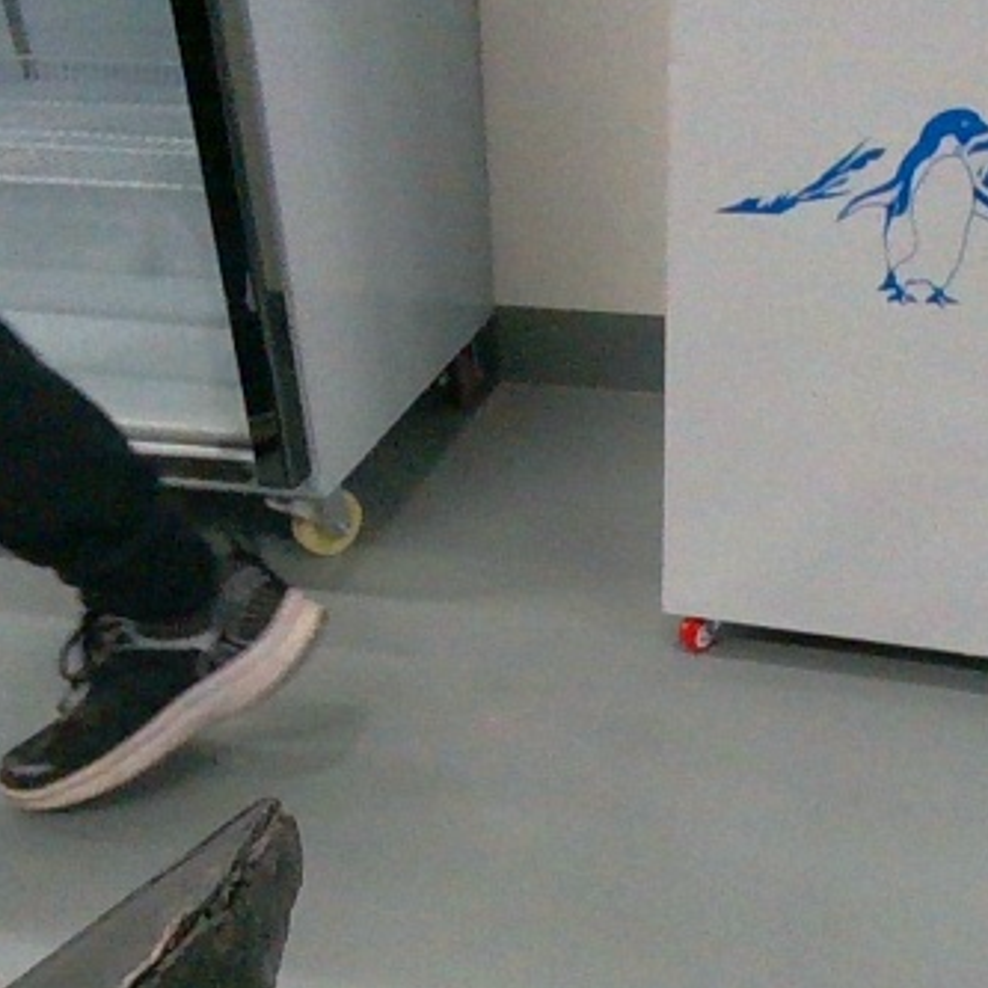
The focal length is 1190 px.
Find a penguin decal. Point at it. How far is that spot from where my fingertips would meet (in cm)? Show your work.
Where the fingertips would meet: at (765, 854), depth ≈ 10.2 cm
Penguin decal: at (936, 194), depth ≈ 77.2 cm
Ahead = object depth − fingertip depth = 77.2 − 10.2 = 67.0 cm
Right of the fingertips ≈ 17.1 cm
Down from the fingertips ≈ -29.0 cm
Straight-line distance = √(ahead² + right² + down²) = √(67.0² + 17.1² + (-29.0)²) = 75.0 cm
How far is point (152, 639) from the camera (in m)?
0.89
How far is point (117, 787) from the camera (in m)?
0.94
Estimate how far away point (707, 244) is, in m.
0.83
